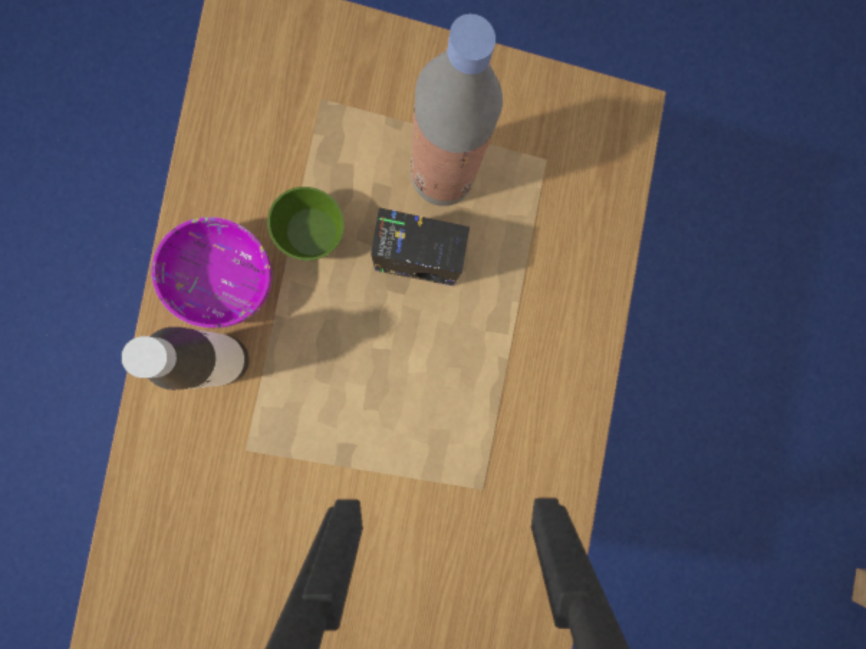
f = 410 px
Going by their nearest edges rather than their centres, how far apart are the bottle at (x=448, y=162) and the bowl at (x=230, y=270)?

7 in.

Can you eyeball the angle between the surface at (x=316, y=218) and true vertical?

89 deg.

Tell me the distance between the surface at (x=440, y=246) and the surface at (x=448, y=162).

3 in.

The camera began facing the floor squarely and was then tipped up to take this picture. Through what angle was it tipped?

7 deg.

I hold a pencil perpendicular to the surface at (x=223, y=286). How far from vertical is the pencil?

0 deg.

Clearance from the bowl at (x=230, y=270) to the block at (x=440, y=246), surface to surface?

4 in.

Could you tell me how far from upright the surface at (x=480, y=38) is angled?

90 deg.

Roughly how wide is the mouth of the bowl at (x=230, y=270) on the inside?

4 in.

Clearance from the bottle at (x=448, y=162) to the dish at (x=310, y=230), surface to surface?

3 in.

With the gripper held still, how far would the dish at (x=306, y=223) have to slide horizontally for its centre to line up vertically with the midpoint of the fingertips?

8 in.

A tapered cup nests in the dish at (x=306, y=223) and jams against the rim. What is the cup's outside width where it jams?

3 in.

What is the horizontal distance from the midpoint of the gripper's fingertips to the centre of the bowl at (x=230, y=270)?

9 in.

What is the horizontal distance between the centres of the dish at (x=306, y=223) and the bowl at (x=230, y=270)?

4 in.

